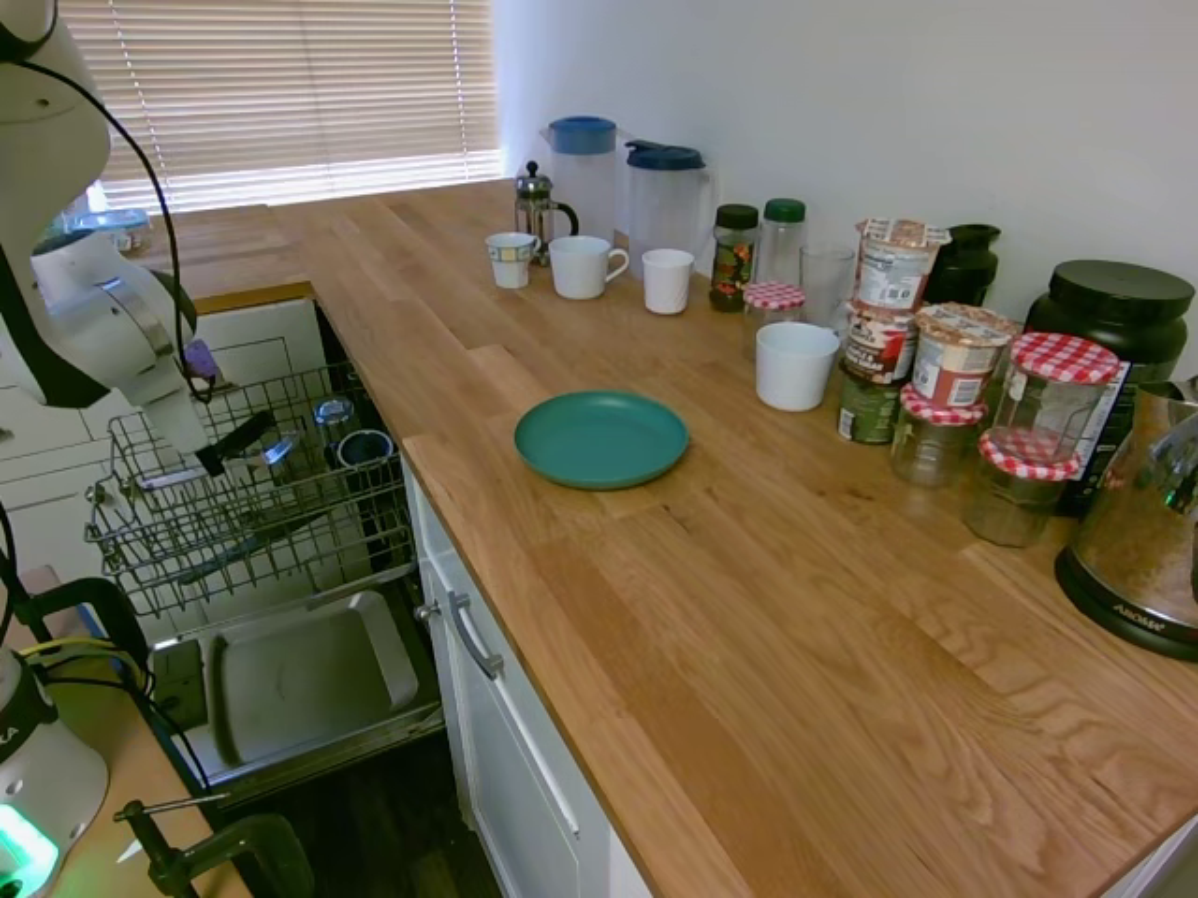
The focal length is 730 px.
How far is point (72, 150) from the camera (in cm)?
60.9
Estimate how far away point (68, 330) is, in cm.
72.7
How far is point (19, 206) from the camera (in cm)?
61.2
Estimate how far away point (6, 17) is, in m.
0.456
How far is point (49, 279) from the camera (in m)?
0.785
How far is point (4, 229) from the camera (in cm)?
61.8
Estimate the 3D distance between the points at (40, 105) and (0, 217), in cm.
10.5
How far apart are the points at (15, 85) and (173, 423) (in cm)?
40.6
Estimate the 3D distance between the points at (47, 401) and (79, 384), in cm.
3.5
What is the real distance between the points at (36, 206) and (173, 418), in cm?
30.2
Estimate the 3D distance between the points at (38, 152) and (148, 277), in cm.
19.9
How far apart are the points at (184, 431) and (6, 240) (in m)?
0.301
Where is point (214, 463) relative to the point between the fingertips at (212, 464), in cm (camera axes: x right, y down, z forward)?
0.8, -0.3, -1.0
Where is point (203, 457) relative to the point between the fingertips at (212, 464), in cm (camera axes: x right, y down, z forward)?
0.2, -1.1, -2.8
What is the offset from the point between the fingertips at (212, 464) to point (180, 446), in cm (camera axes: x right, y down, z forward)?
3.7, -2.6, -14.2
